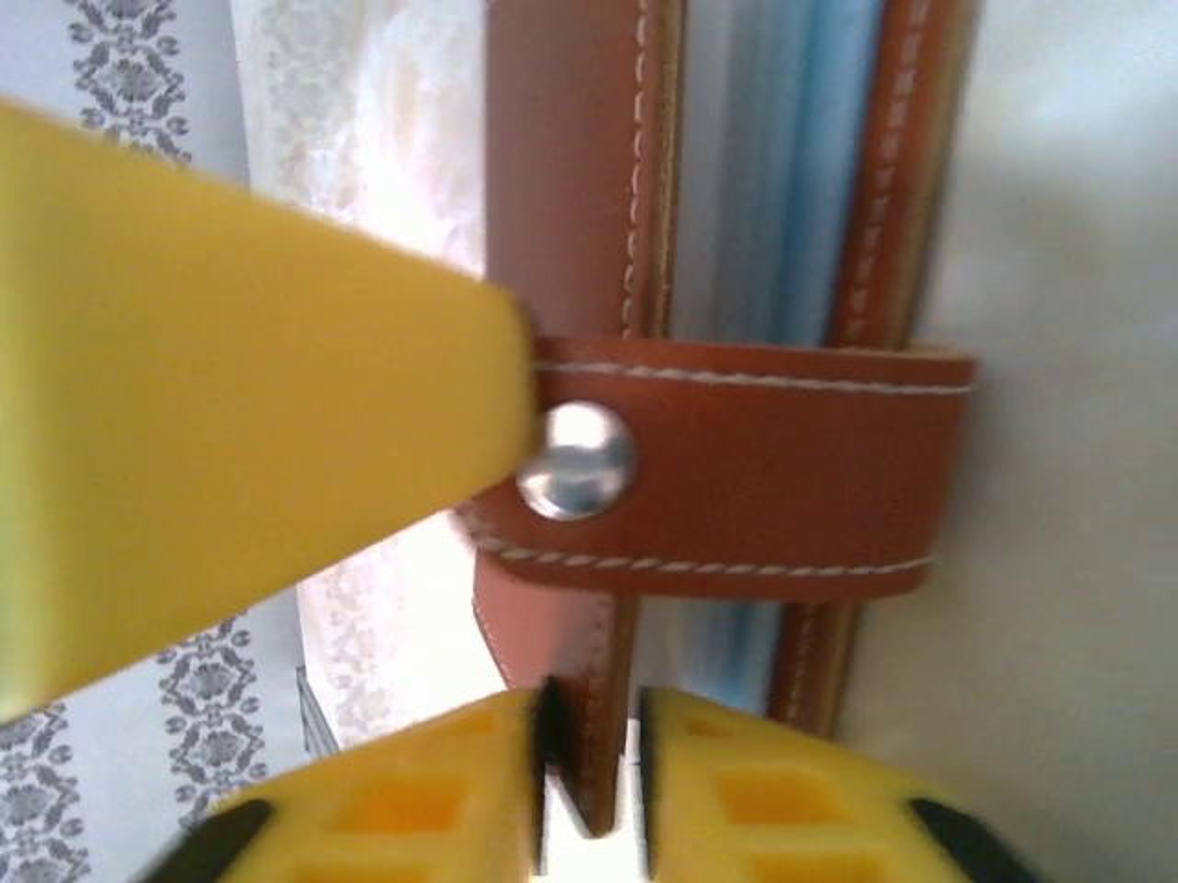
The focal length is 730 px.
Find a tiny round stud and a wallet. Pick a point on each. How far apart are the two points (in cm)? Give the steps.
Tiny round stud: at (582, 470), depth ~ 6.1 cm
Wallet: at (792, 486), depth ~ 6.2 cm
Offset in the image plane ~ 1.8 cm
Depth offset = 6.2 - 6.1 = 0.1 cm
Straight-line distance = sqrt(offset in the image plane**2 + depth offset**2) = sqrt(1.8**2 + 0.1**2) = 1.8 cm
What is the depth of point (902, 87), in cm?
6.9
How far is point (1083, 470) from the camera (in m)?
0.062
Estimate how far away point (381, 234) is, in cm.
24.0
